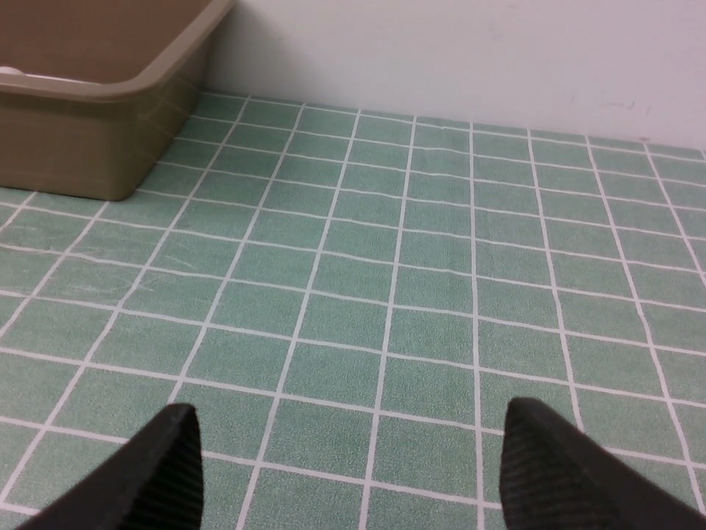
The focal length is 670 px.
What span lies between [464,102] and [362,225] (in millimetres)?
195

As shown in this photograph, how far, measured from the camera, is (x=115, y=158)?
0.41 metres

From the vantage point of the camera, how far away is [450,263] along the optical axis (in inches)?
16.38

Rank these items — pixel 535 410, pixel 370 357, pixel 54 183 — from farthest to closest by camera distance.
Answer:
pixel 54 183 → pixel 370 357 → pixel 535 410

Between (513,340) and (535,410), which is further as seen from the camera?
(513,340)

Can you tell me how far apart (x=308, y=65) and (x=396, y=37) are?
78 millimetres

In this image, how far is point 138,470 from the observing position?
0.09 m

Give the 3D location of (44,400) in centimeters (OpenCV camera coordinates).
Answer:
(-14.2, 6.3, 30.4)

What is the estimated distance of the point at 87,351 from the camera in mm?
331

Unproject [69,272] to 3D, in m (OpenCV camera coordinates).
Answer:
(-0.162, 0.004, 0.377)

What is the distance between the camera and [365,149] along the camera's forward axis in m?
0.53

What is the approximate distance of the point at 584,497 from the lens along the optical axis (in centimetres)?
8.6

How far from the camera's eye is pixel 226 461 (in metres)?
0.29

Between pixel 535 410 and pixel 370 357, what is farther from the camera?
pixel 370 357

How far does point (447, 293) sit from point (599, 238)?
0.428 feet

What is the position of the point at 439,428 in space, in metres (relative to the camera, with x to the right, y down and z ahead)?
(0.040, 0.077, 0.312)

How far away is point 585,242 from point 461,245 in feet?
0.28

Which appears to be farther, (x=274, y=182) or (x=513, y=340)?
(x=274, y=182)

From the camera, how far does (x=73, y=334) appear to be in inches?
13.33

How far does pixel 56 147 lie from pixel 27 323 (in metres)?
0.12

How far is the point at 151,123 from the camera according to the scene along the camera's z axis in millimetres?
431

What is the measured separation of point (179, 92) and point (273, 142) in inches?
3.28

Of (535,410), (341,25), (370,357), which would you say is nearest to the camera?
(535,410)
